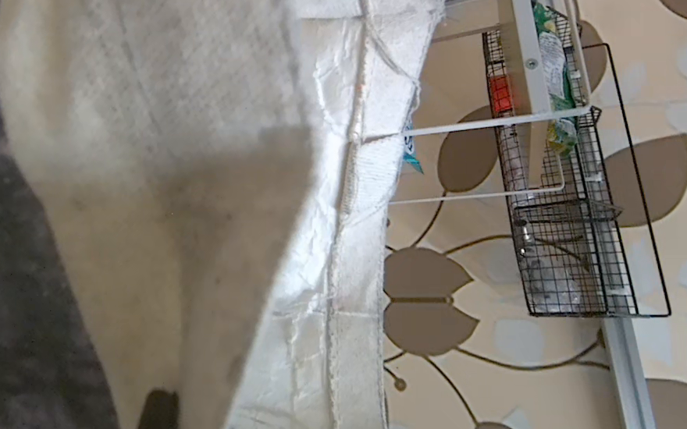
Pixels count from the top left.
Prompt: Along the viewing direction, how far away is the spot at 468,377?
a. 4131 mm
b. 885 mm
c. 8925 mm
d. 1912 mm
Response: b

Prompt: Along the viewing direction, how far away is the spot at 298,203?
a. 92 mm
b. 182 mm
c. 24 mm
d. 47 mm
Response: a

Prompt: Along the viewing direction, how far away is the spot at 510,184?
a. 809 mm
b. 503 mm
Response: a

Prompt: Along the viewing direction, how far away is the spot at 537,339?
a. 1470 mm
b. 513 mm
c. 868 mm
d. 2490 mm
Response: c

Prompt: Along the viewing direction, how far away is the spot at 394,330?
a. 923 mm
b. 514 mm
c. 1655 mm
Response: a

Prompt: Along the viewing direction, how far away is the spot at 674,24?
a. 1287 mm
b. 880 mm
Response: b

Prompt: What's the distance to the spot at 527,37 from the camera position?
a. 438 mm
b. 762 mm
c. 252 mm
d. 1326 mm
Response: a

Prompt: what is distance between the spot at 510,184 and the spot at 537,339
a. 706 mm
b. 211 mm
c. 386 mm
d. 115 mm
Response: b

